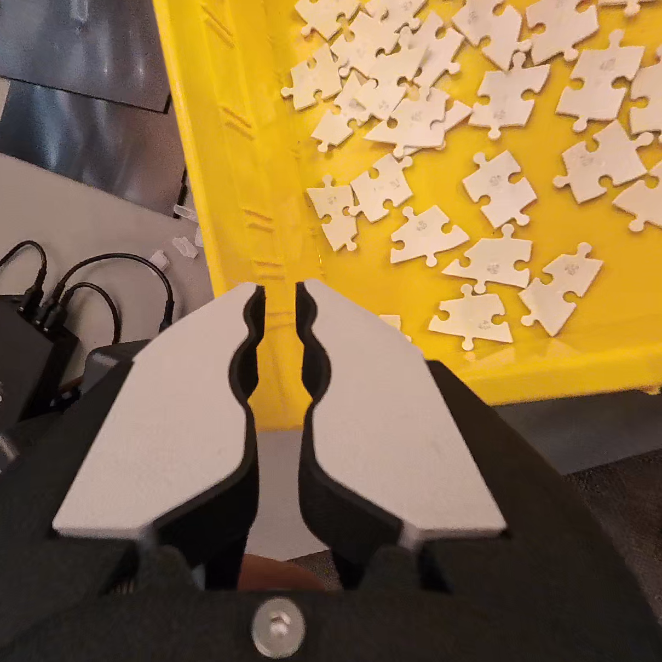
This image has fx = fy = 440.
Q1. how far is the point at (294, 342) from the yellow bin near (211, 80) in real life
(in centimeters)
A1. 12.2 cm

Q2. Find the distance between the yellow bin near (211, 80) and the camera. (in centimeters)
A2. 18.2 cm

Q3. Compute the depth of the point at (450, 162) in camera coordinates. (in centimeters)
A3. 23.4 cm

